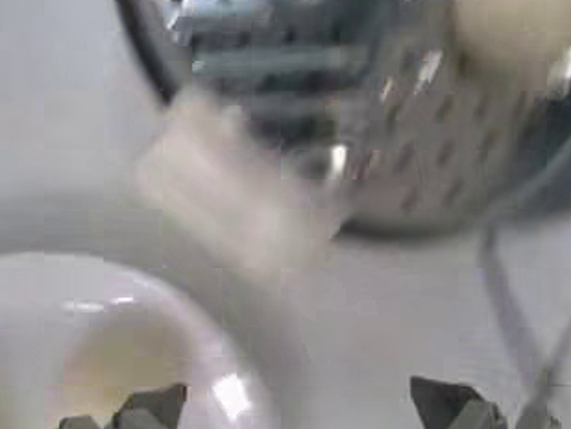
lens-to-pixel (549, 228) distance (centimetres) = 51.2
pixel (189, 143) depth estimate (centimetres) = 24.9
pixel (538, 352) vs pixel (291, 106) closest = pixel (291, 106)
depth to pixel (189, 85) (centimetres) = 30.4
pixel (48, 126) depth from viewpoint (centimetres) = 42.5
